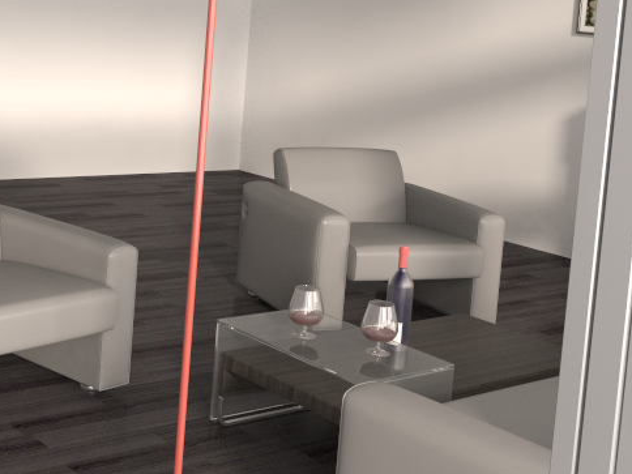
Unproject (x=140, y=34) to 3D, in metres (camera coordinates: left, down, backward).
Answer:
(1.32, -1.52, -8.58)

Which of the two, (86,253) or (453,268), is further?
(453,268)

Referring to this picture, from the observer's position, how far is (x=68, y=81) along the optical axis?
8.25 m

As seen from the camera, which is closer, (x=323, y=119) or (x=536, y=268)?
(x=536, y=268)

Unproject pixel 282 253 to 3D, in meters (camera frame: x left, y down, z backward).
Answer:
(0.15, 0.07, -5.20)

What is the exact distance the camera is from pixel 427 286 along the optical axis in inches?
222

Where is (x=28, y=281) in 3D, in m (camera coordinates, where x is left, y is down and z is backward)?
(0.96, 0.15, -3.86)

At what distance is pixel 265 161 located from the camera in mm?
9238

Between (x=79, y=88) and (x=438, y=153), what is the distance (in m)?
2.64

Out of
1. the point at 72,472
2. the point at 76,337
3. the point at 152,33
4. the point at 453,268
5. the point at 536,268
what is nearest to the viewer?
the point at 72,472

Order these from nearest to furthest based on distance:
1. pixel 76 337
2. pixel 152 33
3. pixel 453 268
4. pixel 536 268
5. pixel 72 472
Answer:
pixel 72 472, pixel 76 337, pixel 453 268, pixel 536 268, pixel 152 33

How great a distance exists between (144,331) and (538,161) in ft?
10.9

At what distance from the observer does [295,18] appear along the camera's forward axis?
885 cm

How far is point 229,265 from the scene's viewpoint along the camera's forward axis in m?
6.17

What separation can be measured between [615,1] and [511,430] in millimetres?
1896

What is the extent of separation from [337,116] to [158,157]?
1450 millimetres

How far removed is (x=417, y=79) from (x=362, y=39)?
608 mm

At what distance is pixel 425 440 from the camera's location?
8.53ft

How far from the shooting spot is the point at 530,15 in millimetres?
7245

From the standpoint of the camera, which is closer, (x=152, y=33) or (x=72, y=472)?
(x=72, y=472)

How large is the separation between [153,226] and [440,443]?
181 inches

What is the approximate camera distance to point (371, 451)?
2720mm

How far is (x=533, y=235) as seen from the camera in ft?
24.2
